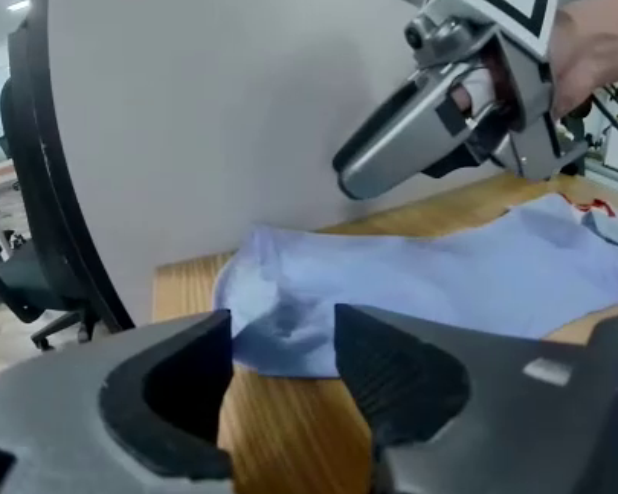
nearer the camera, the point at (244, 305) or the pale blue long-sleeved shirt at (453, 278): point at (244, 305)
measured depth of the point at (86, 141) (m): 0.093
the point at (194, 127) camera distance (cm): 12.5
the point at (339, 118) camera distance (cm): 17.5
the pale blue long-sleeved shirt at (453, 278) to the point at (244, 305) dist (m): 0.155
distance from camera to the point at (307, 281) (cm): 16.1
